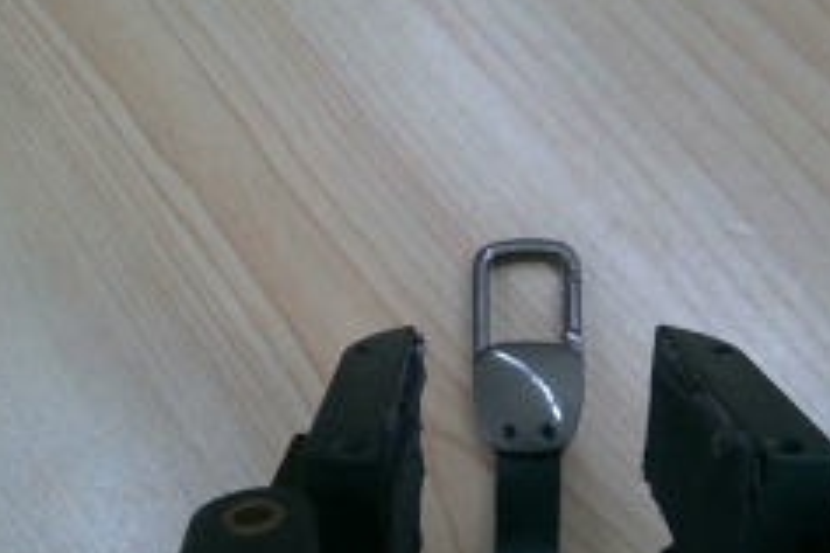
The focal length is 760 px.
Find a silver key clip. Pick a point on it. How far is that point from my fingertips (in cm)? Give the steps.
Where the fingertips would meet: pixel (531, 390), depth ≈ 11.2 cm
Silver key clip: pixel (527, 372), depth ≈ 14.2 cm
Forward = object depth − fingertip depth = 14.2 − 11.2 = 3.0 cm
Right of the fingertips ≈ 0.2 cm
Down from the fingertips ≈ -0.2 cm
Total distance = √(forward² + right² + down²) = √(3.0² + 0.2² + (-0.2)²) = 3.0 cm
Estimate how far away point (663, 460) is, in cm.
9.7
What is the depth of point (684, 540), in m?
0.09
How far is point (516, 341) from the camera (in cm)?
14.6
